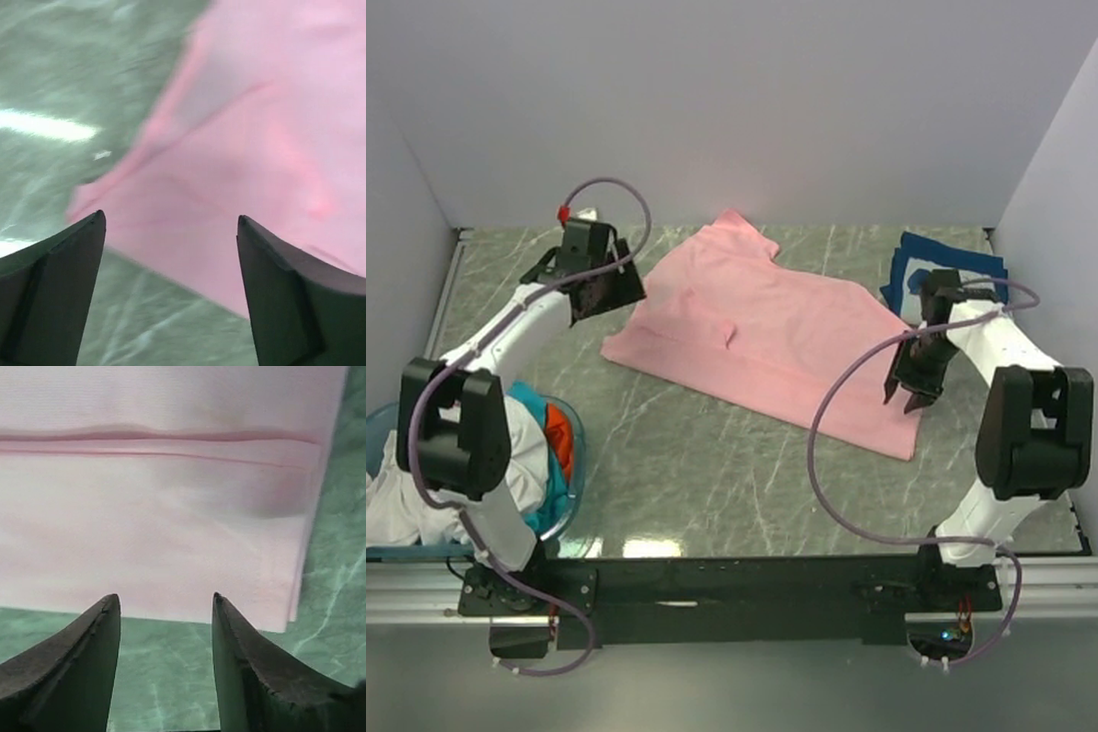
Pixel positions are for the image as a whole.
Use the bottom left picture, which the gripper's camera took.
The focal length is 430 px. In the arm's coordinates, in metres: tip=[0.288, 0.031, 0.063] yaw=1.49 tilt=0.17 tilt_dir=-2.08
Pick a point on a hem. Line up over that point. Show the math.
Hem: at (149, 447)
Where the gripper would land: (186, 510)
Error right in the image ~ -0.013 m
Error up in the image ~ 0.030 m
Image right, in the arm's axes = (cos(yaw), sin(yaw)) = (cos(1.49), sin(1.49)) = (0.081, 0.997)
Image up, in the arm's axes = (-sin(yaw), cos(yaw)) = (-0.997, 0.081)
Move = error right * image right + error up * image up = -0.013 * (0.081, 0.997) + 0.030 * (-0.997, 0.081) = (-0.031, -0.011) m
Target = tip + move = (0.288, 0.031) + (-0.031, -0.011) = (0.257, 0.020) m
Length of the move = sqrt((-0.031)**2 + (-0.011)**2) = 0.033 m
Already lined up (within 0.02 m)? 0.033 >= 0.02, so no
